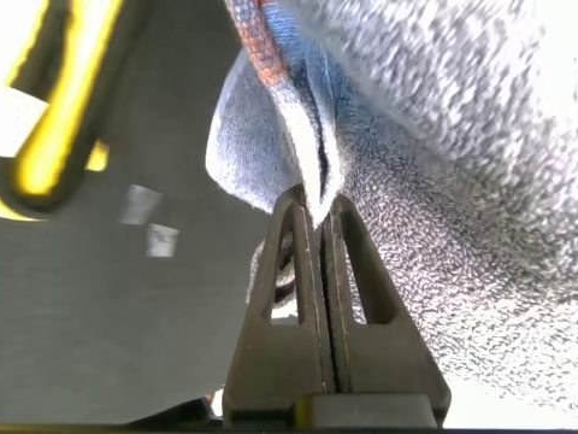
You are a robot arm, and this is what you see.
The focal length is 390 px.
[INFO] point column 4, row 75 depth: 196 mm
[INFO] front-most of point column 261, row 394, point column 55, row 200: point column 261, row 394
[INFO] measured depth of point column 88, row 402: 305 mm
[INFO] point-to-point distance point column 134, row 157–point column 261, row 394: 228 mm
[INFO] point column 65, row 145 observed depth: 228 mm
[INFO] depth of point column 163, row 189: 281 mm
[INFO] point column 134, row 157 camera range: 258 mm
